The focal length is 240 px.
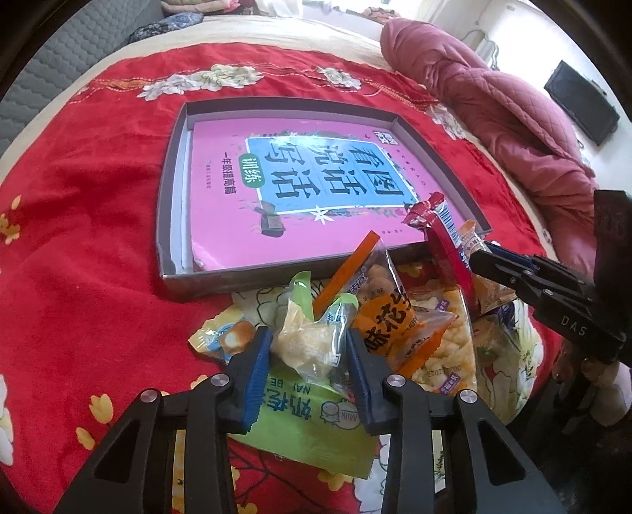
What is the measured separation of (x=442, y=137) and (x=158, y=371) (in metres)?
0.540

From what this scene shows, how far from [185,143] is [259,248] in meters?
0.147

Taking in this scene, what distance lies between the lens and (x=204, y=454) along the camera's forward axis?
0.147 feet

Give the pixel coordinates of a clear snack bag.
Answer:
(305, 344)

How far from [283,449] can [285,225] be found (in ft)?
0.493

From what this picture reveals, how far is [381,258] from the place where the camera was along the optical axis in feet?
0.440

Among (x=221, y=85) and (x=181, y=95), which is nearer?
(x=181, y=95)

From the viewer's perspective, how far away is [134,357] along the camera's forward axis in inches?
4.17

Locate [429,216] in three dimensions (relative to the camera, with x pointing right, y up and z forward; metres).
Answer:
(0.083, 0.038, 0.154)

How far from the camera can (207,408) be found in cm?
6.2

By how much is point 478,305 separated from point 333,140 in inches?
9.36

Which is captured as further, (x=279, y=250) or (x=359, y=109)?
(x=359, y=109)

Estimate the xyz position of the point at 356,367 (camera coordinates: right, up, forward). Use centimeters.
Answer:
(1.8, -3.8, 9.0)

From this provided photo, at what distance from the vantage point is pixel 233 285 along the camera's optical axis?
13.8 cm

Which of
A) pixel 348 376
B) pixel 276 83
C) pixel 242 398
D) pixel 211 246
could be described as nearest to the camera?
pixel 242 398

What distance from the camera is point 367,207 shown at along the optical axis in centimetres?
21.7

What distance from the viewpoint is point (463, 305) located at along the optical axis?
0.140 metres

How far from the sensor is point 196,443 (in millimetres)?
48
